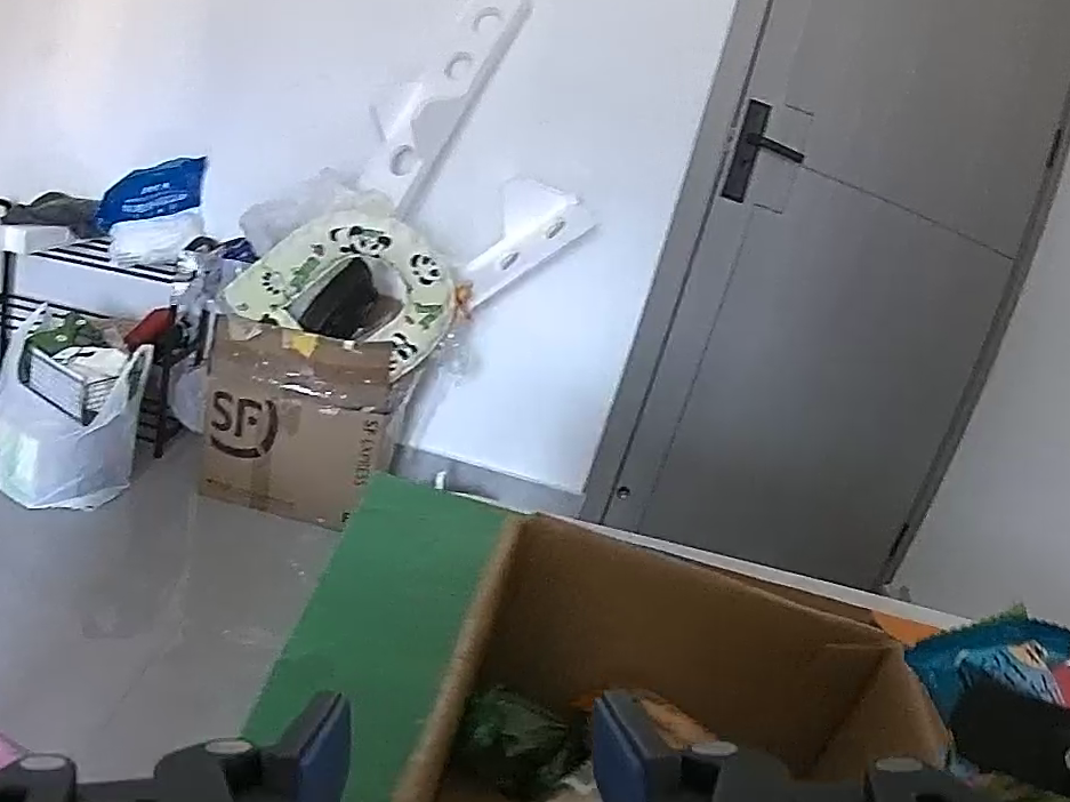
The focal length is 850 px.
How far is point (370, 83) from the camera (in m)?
1.715
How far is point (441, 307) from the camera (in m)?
1.605
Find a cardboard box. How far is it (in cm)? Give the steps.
Pixel: (300, 409)
Endpoints: (205, 410), (390, 441)
Apparent size = sqrt((390 - 205)**2 + (441 - 410)**2) = 188 px
True size ~ 40.2 cm
Distance from the camera = focal length * true size / apparent size = 850 * 40.2 / 188 = 181.8 cm
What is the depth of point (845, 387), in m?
1.919
